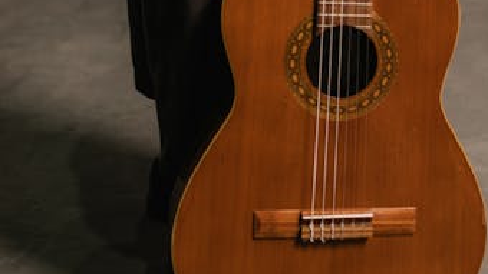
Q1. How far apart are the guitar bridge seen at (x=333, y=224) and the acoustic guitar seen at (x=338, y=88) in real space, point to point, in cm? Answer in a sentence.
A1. distance from the guitar bridge seen at (x=333, y=224) to the acoustic guitar seen at (x=338, y=88) is roughly 15.9cm

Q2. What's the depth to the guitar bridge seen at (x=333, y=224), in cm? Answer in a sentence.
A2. In camera coordinates, the guitar bridge seen at (x=333, y=224) has a depth of 198.2cm.

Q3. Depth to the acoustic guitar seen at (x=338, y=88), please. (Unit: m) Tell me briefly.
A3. The acoustic guitar seen at (x=338, y=88) sits 1.999m from the camera.

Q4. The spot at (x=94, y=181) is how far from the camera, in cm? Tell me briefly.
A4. The depth of the spot at (x=94, y=181) is 248.8cm.

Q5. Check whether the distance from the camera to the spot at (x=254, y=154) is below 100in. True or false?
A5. True.

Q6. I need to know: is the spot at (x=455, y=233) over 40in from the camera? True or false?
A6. True.

